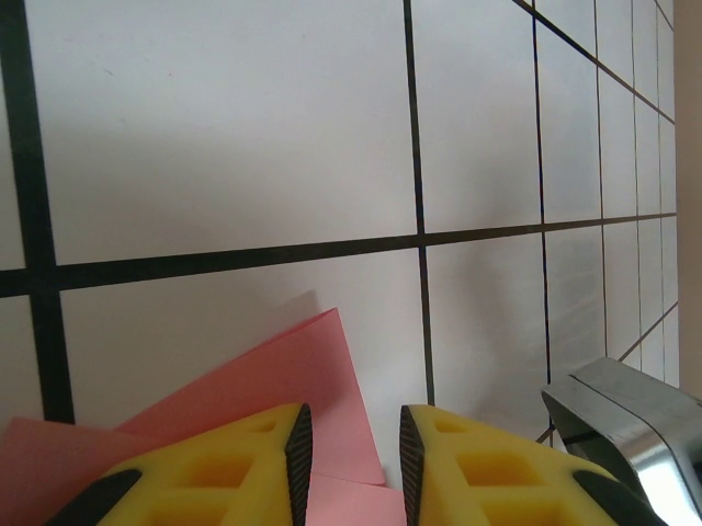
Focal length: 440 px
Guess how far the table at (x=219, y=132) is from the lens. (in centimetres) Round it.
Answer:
9
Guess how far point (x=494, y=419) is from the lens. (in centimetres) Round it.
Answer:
17
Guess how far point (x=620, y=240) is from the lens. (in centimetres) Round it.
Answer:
31
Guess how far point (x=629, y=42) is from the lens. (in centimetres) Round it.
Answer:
33
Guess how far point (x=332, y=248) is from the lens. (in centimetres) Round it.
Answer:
11
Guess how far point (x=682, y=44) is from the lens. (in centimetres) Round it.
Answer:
51
